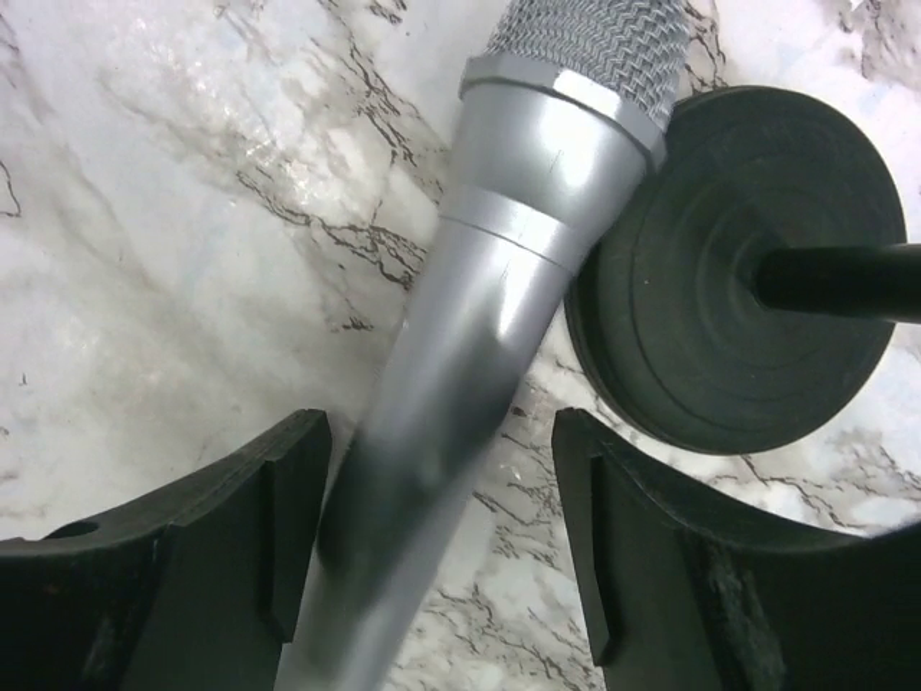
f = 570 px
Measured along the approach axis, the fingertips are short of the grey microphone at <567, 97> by 3cm.
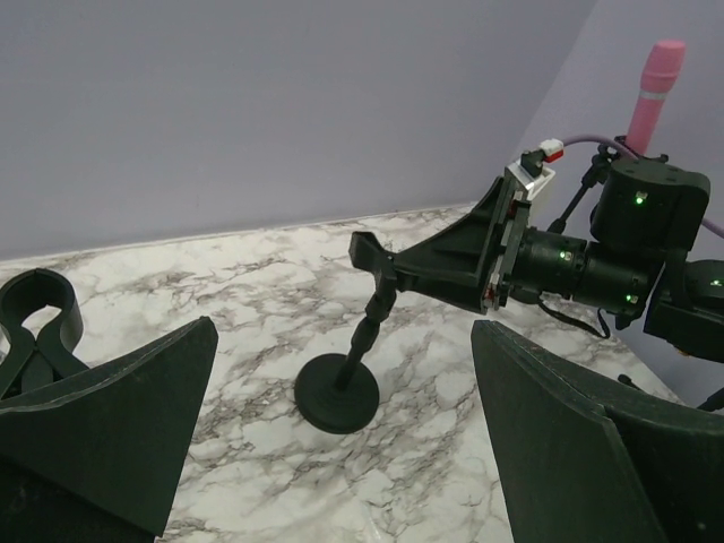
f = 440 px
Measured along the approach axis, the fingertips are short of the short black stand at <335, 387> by 17cm.
